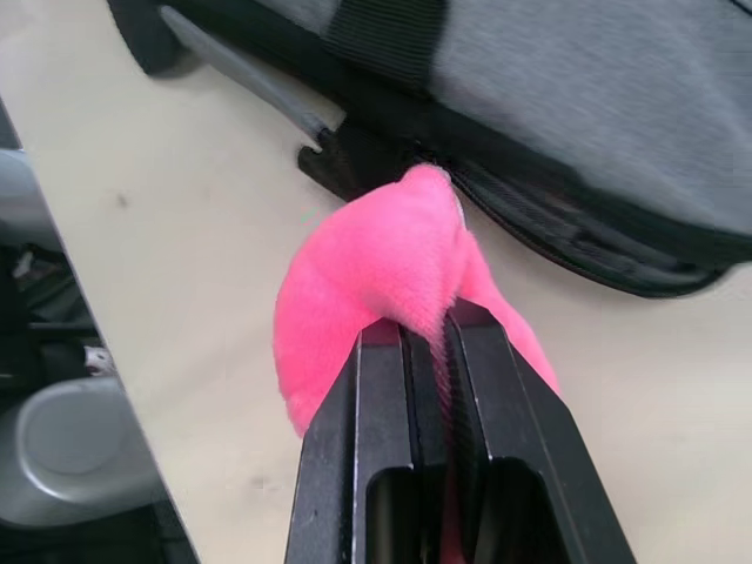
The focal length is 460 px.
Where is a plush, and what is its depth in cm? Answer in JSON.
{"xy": [388, 283], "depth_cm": 8.4}
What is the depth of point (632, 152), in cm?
14.0
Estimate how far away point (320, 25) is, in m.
0.165
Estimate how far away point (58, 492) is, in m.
0.287
